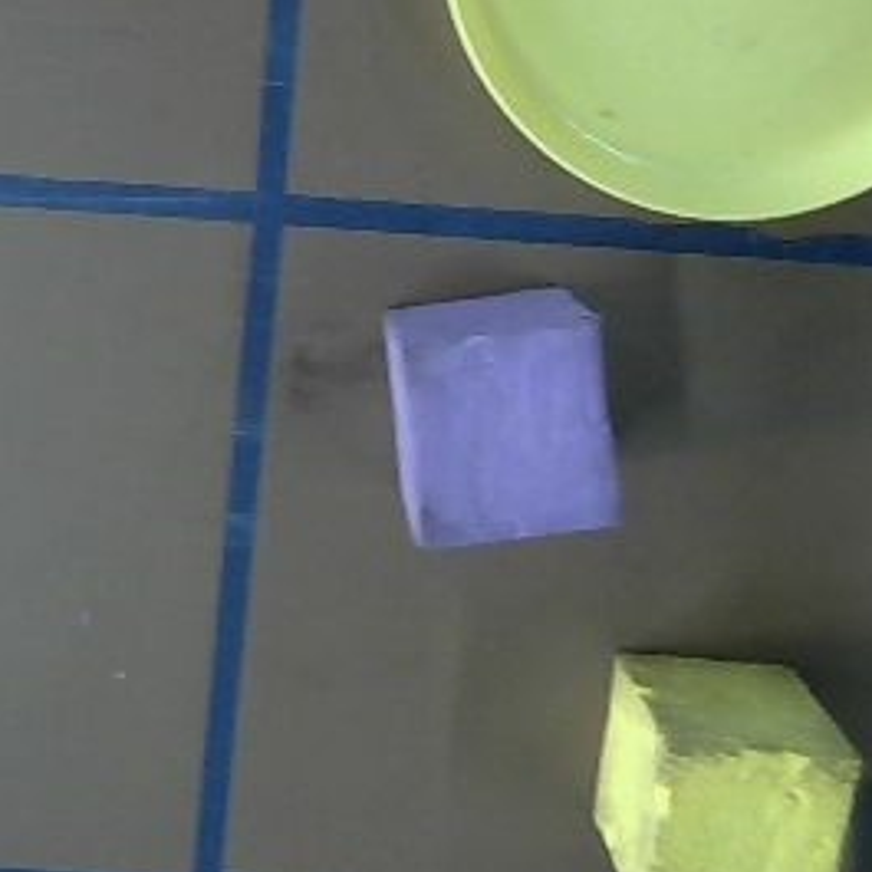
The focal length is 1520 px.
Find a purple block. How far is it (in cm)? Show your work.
Position in the image: (501, 373)
Endpoints: (395, 429), (608, 405)
Span in the image = sqrt((608 - 395)^2 + (429 - 405)^2) = 214 px
Physical span: about 6.1 cm
Depth = focal length * physical span / span in the image = 1520 * 6.1 / 214 = 43.3 cm
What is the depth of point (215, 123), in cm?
47.5
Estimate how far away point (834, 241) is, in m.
0.483
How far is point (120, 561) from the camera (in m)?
0.500
